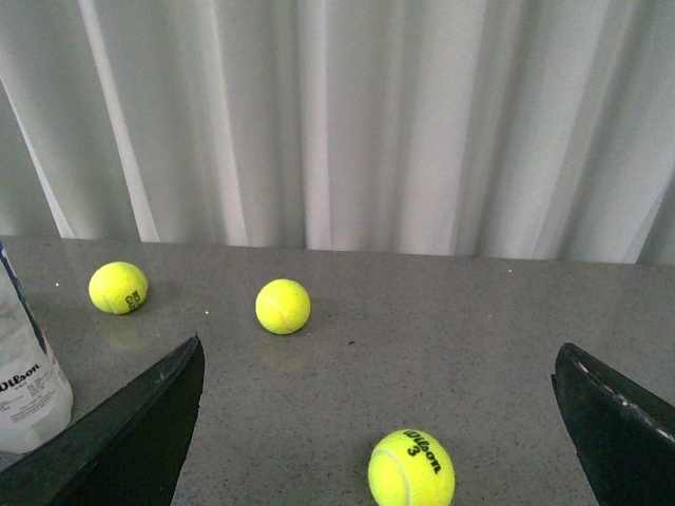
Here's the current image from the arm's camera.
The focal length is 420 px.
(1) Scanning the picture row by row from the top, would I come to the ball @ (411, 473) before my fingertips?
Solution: No.
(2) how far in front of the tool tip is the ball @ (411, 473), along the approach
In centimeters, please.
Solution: I'd say 10.9 cm.
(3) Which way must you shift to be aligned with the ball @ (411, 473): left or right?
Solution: right
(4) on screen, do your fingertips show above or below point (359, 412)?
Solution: The fingertips appear above point (359, 412) in the image.
